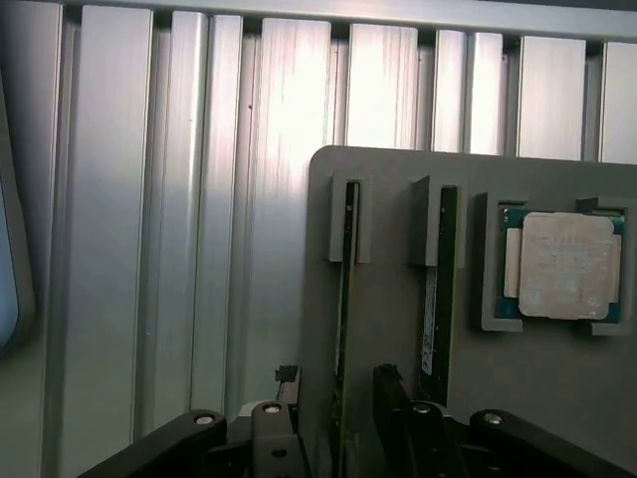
Operator: Give a pixel on any ram, and its distance along the optical axis in centimetres.
Robot: [344, 299], 16 centimetres
Operator: At which pixel can you see a grey holder, and how far away, in centimetres?
Robot: [388, 319], 17 centimetres
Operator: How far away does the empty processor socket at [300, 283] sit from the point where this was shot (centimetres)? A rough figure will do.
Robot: This photo doesn't show any empty processor socket.
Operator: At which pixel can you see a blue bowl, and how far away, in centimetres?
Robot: I'd need a view that shows the blue bowl, and this one doesn't.
